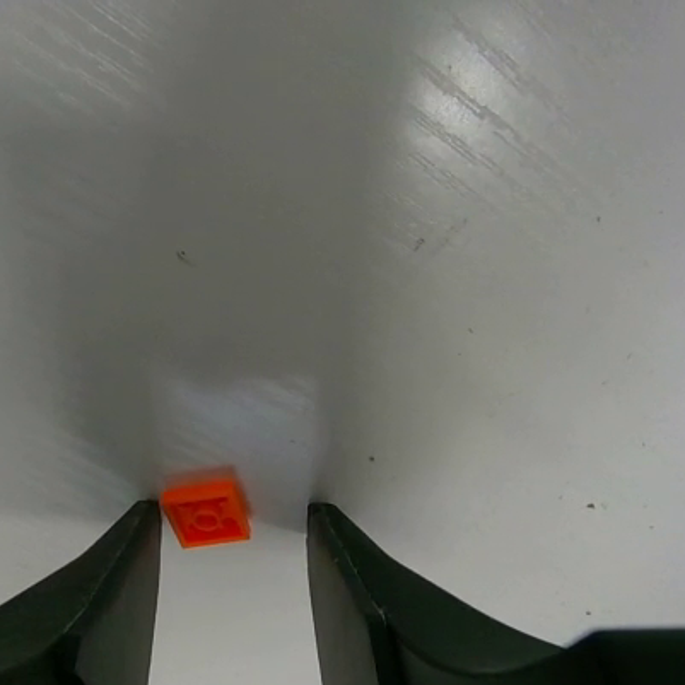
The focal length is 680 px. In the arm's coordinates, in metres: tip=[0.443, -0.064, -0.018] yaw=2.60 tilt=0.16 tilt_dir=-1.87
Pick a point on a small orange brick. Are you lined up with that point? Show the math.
Small orange brick: pixel (207, 513)
Spot straight below the gripper: (232, 515)
Error right in the picture ≈ -0.005 m
Error up in the picture ≈ 0.003 m
Picture right, in the arm's axes = (cos(yaw), sin(yaw)) = (cos(2.60), sin(2.60)) = (-0.857, 0.516)
Picture up, in the arm's axes = (-sin(yaw), cos(yaw)) = (-0.516, -0.857)
Move = error right × picture right + error up × picture up = -0.005 × (-0.857, 0.516) + 0.003 × (-0.516, -0.857) = (0.003, -0.005) m
Target = tip + move = (0.443, -0.064) + (0.003, -0.005) = (0.446, -0.069) m
Distance to move = √(0.003² + (-0.005)²) = 0.006 m
Lined up (within 0.02 m)? 0.006 < 0.02, so yes
